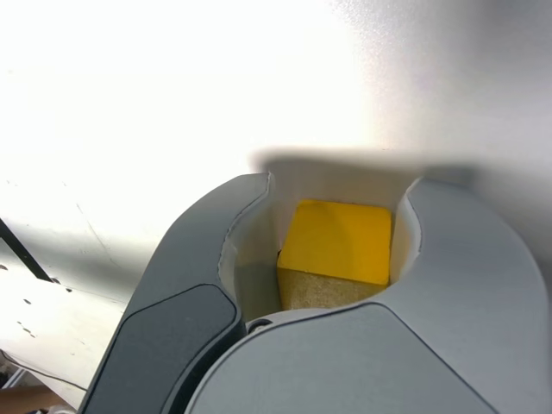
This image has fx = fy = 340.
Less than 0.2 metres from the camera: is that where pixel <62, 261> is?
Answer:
no
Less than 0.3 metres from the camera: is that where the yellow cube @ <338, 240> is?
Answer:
yes
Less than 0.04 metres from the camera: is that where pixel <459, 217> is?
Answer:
no
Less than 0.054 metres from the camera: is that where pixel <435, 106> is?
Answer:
no
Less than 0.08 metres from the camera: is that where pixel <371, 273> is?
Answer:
no
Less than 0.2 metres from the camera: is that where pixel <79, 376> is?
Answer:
no
